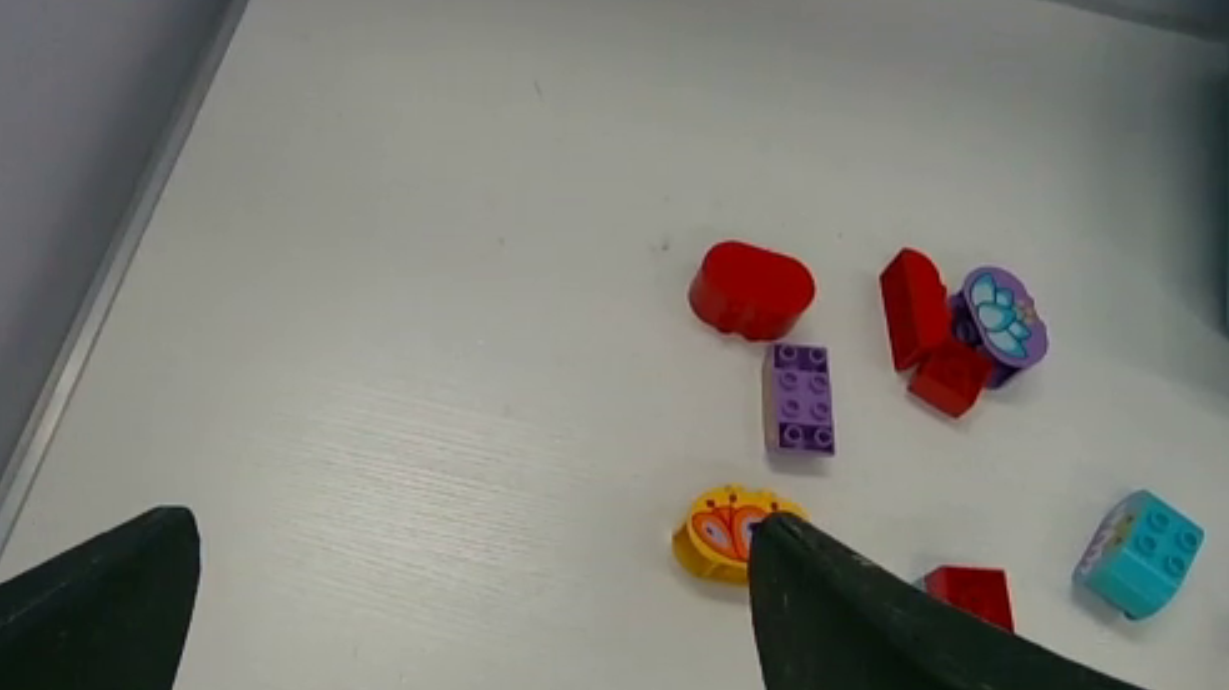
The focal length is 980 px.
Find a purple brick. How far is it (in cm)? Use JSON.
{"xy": [798, 396], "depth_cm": 51.2}
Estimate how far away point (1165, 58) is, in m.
0.665
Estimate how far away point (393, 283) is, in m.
0.542
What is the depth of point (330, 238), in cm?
55.0
